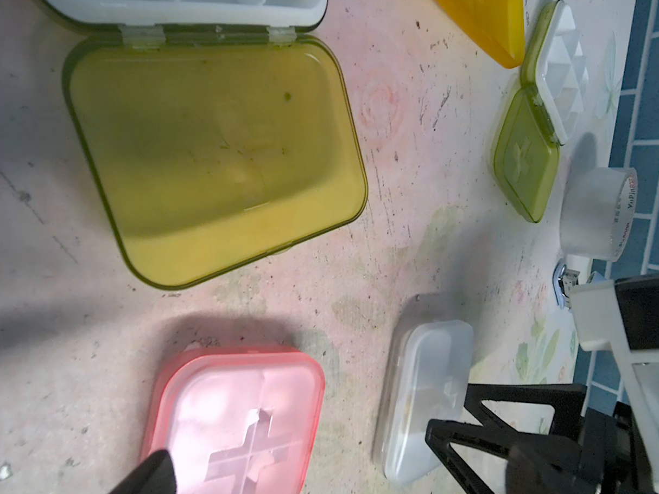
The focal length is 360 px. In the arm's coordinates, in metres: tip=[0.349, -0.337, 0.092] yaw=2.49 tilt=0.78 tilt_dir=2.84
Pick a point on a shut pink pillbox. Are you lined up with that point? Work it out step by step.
Shut pink pillbox: pixel (233, 438)
Going straight down, the gripper lands at: (232, 361)
Error right in the image ≈ -0.003 m
Error up in the image ≈ -0.027 m
Image right, in the arm's axes = (cos(yaw), sin(yaw)) = (cos(2.49), sin(2.49)) = (-0.795, 0.606)
Image up, in the arm's axes = (-sin(yaw), cos(yaw)) = (-0.606, -0.795)
Move = error right × image right + error up × image up = -0.003 × (-0.795, 0.606) + (-0.027) × (-0.606, -0.795) = (0.019, 0.020) m
Target = tip + move = (0.349, -0.337) + (0.019, 0.020) = (0.368, -0.317) m
Length of the move = √(0.019² + 0.020²) = 0.028 m
Lined up (within 0.02 m)? 0.028 ≥ 0.02, so no
